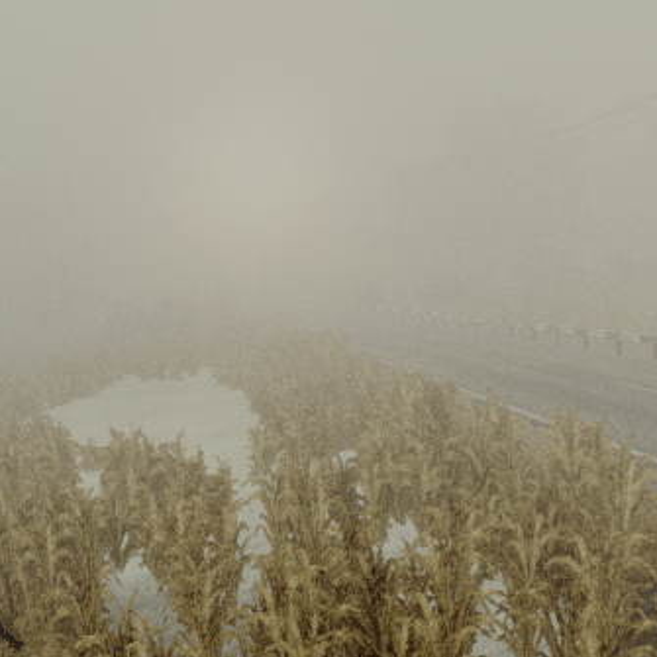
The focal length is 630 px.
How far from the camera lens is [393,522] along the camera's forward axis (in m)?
11.7

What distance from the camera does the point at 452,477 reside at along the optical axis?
423 inches

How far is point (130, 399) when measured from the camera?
98.3 ft

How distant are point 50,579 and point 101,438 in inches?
591

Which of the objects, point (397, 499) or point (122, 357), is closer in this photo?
point (397, 499)

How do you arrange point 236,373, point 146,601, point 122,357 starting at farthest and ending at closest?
point 122,357 > point 236,373 > point 146,601

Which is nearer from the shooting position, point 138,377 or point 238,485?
point 238,485

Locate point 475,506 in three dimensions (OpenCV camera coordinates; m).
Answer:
(2.16, 2.66, 9.01)

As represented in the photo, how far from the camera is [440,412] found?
12570 millimetres

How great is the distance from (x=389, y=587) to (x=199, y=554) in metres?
2.65

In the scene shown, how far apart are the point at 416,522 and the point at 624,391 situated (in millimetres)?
9979

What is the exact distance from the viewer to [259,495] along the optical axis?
1000 centimetres

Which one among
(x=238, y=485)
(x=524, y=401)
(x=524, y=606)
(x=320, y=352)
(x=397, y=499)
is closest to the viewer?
(x=524, y=606)

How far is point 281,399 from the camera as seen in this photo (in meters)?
21.8

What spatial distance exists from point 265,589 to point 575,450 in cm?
584

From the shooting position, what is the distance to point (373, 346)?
3306 cm

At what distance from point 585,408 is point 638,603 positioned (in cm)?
899

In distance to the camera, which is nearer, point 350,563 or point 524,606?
point 524,606
